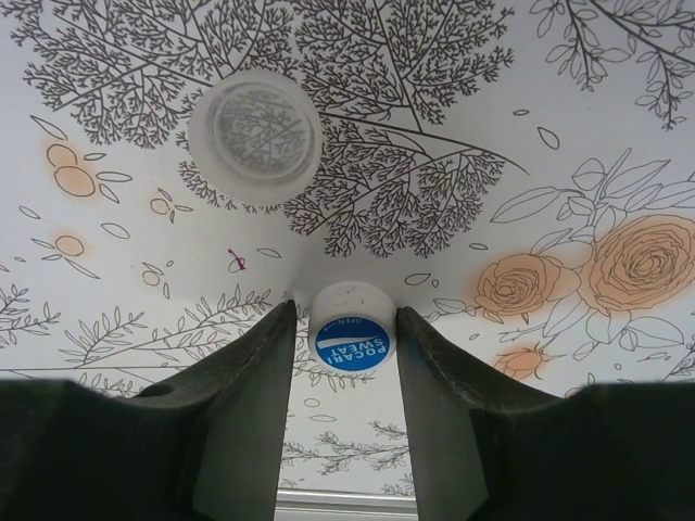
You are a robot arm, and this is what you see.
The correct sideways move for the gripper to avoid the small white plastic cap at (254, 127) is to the right.
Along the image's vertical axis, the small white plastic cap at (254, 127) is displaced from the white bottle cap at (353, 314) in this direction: up.
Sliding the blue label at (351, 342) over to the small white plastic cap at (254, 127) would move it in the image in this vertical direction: up.
